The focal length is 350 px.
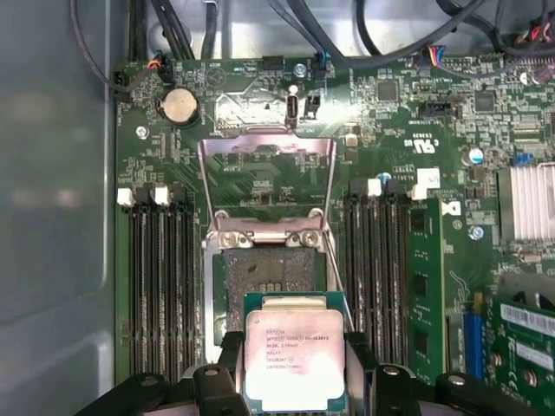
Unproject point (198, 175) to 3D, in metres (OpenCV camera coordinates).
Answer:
(-0.045, -0.021, 0.202)

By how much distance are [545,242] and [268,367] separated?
17.6 centimetres

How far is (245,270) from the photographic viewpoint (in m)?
0.20

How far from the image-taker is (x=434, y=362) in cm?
16.9

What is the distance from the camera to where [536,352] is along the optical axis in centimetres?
14.7

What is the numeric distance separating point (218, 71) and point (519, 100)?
0.18m

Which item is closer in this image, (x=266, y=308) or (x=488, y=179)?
(x=266, y=308)

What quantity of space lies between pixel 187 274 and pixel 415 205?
132mm

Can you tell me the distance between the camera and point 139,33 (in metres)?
0.22

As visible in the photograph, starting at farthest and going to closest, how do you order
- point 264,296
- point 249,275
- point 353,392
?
point 249,275 > point 264,296 > point 353,392

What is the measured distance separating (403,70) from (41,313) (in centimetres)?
22.5

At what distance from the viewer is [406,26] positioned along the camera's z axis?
0.722 feet

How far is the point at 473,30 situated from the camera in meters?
0.22

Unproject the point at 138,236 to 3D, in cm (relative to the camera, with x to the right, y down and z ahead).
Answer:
(-7.9, 1.4, 19.8)

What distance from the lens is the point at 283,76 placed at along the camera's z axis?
0.20 meters

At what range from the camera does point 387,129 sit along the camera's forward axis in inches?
8.00

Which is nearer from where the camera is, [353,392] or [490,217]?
[353,392]

